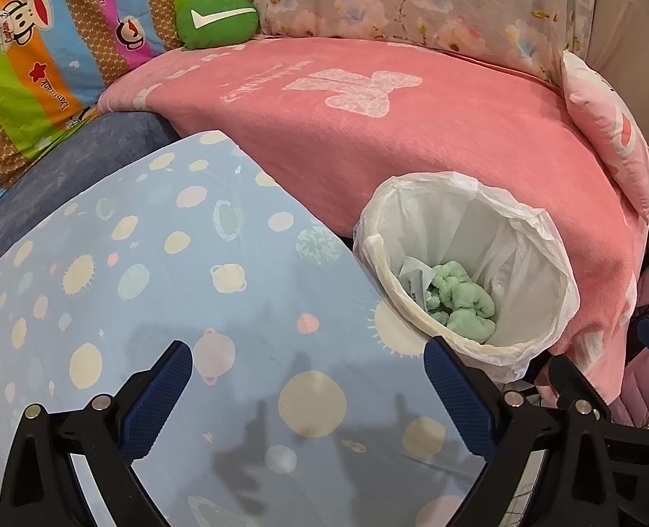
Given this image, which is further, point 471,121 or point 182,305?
point 471,121

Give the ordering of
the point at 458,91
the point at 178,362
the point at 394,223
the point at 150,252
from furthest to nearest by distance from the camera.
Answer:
the point at 458,91 > the point at 394,223 > the point at 150,252 > the point at 178,362

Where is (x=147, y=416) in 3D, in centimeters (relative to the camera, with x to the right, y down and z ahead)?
(-5.4, 4.8, 6.8)

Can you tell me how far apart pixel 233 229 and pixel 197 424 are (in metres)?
0.215

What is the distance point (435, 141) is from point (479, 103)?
0.238m

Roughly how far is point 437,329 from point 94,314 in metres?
0.356

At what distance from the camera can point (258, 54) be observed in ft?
2.284

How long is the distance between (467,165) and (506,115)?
0.250 m

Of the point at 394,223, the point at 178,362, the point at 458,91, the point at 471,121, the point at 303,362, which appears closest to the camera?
the point at 178,362

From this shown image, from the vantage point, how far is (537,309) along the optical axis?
281 millimetres

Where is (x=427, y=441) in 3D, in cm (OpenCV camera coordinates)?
(8.4, 14.0, 18.5)

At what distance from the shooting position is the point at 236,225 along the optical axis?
32.3cm

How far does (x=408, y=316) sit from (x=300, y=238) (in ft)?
0.462

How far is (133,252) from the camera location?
0.984 feet

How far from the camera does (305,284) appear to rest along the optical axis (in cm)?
27.4

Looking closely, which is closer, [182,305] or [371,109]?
[182,305]

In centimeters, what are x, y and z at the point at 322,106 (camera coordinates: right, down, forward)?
(0.0, -25.3, 41.7)

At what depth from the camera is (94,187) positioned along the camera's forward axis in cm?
39.7

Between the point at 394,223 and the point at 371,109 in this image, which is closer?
the point at 394,223

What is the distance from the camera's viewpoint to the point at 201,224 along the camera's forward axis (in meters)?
0.325

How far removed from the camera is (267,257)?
0.295m

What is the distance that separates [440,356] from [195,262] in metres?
0.268

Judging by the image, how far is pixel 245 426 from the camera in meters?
0.195
